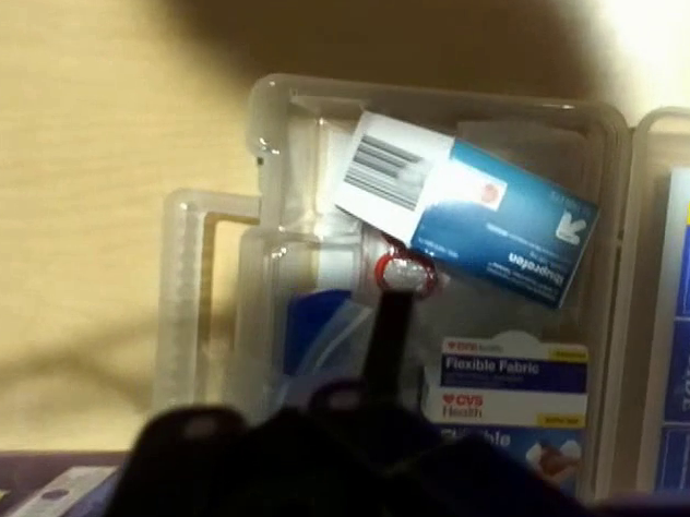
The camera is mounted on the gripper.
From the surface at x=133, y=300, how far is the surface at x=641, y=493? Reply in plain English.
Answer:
My estimate is 28.8 centimeters.
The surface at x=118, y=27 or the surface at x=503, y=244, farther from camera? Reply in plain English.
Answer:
The surface at x=118, y=27, by depth.
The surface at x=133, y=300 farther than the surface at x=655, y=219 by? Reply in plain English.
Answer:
Approximately 8.2 centimeters.
